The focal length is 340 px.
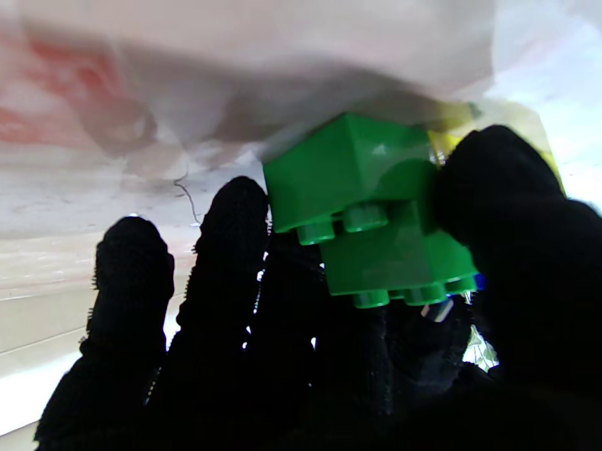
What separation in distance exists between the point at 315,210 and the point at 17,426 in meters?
0.443

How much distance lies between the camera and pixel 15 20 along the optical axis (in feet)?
0.111

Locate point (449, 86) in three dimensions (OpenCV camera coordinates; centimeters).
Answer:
(2.9, -2.8, 7.2)

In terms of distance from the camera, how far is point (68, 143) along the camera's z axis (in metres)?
0.061

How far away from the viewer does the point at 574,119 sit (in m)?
0.110

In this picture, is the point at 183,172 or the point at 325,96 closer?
the point at 325,96

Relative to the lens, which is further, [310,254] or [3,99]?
[310,254]

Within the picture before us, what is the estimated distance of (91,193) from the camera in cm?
8.8

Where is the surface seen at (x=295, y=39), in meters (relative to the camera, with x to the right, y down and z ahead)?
(-0.001, -0.026, 0.048)

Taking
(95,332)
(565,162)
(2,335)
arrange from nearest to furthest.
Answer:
(95,332)
(565,162)
(2,335)

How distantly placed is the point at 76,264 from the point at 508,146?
226 millimetres

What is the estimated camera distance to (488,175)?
7.2 centimetres

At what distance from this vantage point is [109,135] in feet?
0.201

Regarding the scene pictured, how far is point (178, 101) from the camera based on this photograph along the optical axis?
0.056 metres

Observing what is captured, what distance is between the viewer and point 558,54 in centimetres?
6.9

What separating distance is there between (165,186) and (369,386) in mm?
83

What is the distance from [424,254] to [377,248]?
11 mm

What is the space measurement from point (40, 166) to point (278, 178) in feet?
0.176

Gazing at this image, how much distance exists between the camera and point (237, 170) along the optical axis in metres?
0.093

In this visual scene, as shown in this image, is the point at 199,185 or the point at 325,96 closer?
the point at 325,96

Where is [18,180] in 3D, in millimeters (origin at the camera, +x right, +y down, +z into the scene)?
(-65, -10, 71)

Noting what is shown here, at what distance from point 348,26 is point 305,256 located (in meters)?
0.068

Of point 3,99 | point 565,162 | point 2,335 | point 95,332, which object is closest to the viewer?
point 3,99
